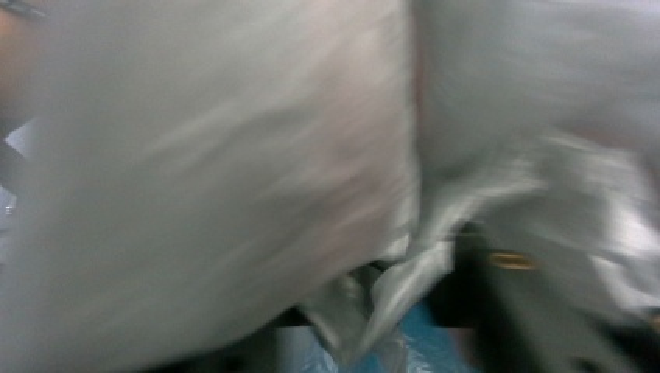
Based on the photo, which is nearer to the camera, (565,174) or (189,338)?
(189,338)

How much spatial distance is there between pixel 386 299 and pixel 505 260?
0.03 metres

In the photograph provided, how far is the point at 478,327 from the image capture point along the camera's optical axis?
2.64 inches

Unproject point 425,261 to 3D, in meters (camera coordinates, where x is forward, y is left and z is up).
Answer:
(0.072, -0.021, -0.016)

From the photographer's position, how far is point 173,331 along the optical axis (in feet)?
0.18

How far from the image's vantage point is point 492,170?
3.28 inches

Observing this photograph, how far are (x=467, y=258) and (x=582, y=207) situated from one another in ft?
0.15

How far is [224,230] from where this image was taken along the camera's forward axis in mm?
58

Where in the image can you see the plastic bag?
(234,170)

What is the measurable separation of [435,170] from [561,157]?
3.8 centimetres

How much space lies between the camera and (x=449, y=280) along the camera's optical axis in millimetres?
73

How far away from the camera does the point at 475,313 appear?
0.07m

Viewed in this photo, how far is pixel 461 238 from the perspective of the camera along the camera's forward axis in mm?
74

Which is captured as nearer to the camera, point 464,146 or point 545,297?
point 545,297

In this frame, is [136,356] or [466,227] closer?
[136,356]

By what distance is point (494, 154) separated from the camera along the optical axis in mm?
85

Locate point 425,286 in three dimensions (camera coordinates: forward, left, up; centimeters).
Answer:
(7.3, -2.1, -2.2)
